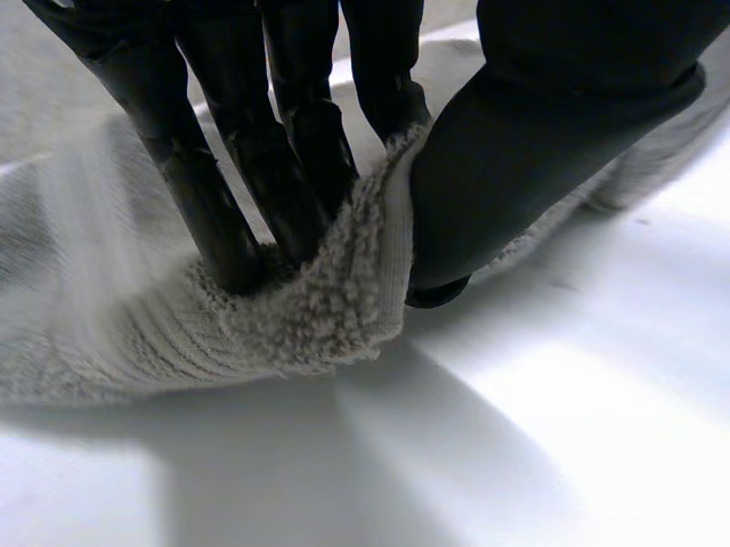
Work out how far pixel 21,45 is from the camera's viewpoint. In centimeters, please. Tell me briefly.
The range from the camera to pixel 21,45 is 55.7 cm.
